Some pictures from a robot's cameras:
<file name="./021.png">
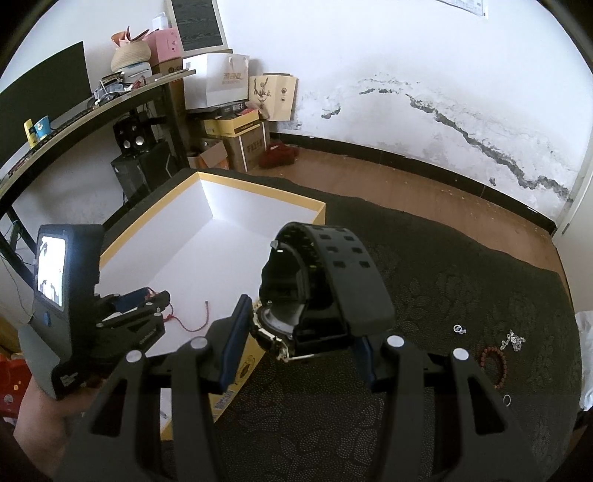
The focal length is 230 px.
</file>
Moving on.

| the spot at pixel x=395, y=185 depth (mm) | 1279 |
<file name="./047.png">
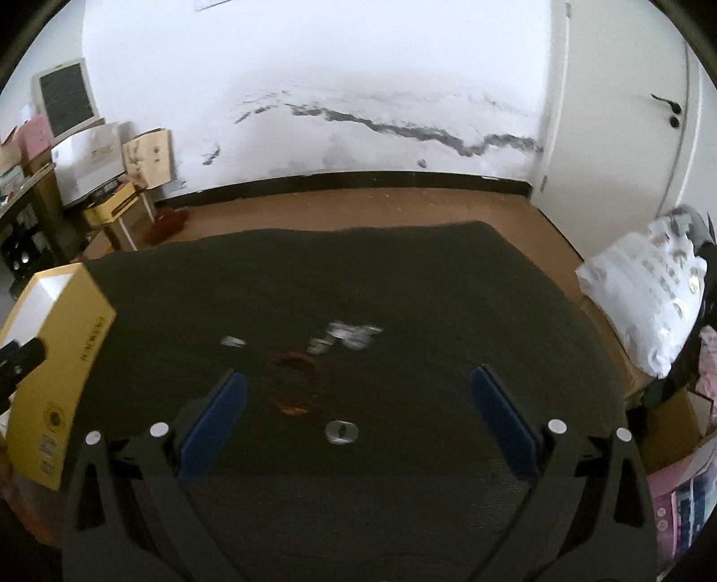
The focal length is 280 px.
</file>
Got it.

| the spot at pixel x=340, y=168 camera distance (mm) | 1424 |
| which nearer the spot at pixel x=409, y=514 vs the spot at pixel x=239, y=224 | spot at pixel x=409, y=514 |
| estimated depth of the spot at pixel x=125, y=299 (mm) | 325 |
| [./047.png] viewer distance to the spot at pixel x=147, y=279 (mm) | 358 |
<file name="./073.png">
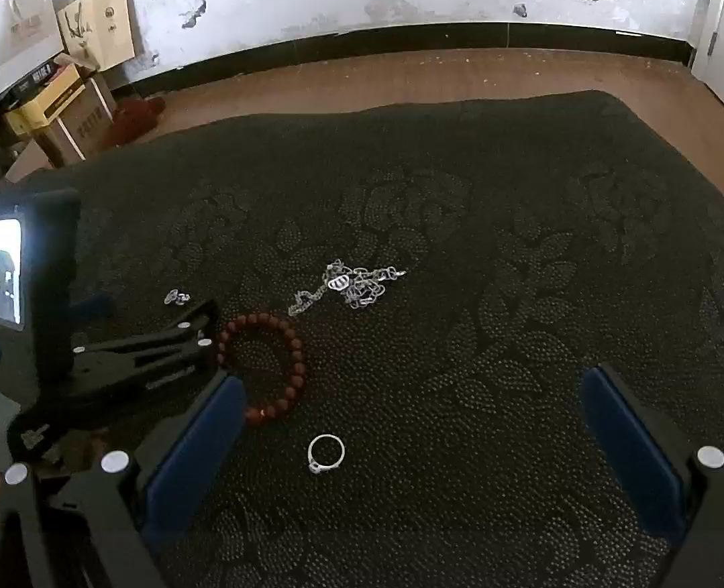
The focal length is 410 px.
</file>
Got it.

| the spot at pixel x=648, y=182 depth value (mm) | 258 |
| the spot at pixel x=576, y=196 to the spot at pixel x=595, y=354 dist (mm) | 125 |
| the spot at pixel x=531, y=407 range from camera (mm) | 193 |
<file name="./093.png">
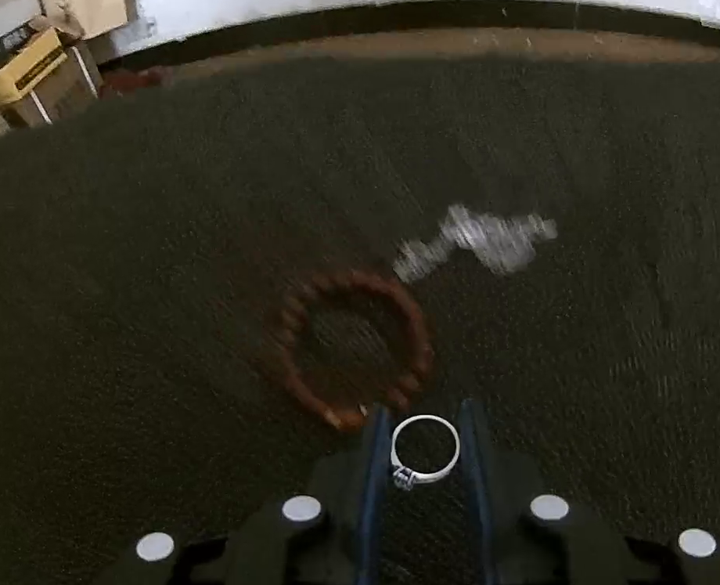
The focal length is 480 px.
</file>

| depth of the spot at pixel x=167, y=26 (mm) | 1393 |
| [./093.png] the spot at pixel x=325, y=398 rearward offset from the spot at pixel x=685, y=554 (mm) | 121 |
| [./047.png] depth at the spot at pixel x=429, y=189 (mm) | 1515 |
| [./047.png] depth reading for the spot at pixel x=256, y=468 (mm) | 187 |
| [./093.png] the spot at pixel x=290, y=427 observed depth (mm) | 171 |
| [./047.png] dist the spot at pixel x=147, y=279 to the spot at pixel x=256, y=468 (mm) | 363 |
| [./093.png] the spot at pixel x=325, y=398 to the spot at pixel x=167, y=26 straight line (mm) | 1692 |
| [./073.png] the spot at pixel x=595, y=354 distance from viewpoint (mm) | 200 |
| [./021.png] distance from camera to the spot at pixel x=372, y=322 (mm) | 80 |
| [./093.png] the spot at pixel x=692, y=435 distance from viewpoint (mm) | 136 |
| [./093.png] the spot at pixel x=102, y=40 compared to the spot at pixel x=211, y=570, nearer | spot at pixel x=211, y=570 |
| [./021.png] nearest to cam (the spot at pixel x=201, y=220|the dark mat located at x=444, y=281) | dark mat located at x=444, y=281 |
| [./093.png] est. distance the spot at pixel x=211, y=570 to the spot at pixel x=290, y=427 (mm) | 102 |
